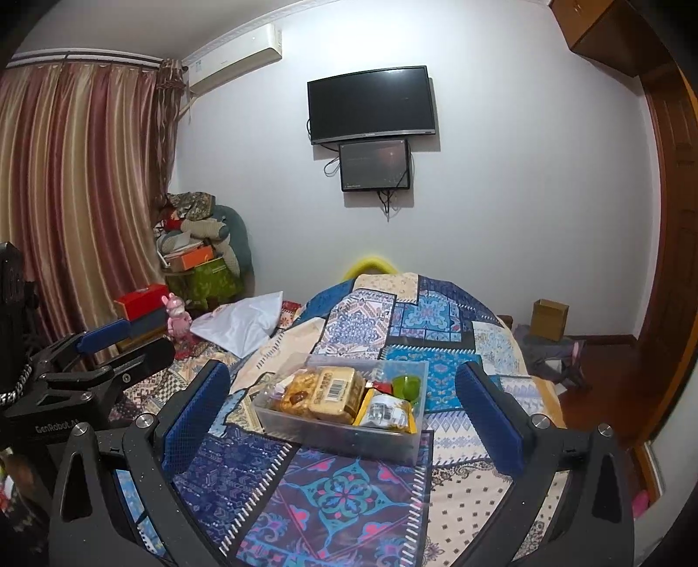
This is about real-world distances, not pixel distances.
I want to know how far the point at x=283, y=500 is from the point at x=476, y=134.
166 cm

I want to know how far the point at x=315, y=173 is from the point at x=432, y=328.
127 cm

I want to know how far the point at x=363, y=230 is from the point at x=544, y=315.
115 cm

Which object, the point at x=432, y=328 or the point at x=283, y=500, has more distance to the camera?
the point at x=432, y=328

Along the viewing direction, how far away is the point at x=544, y=315?
111 cm

Looking at this photo, would you say the point at x=476, y=134 is nearer to the camera than the point at x=363, y=230? True or false?
true

Determine whether the point at x=203, y=313 is positioned at a distance of less than 300 cm from the camera. True or false?
true

So how far away from us is the point at x=315, y=173 in this picture?
156 cm

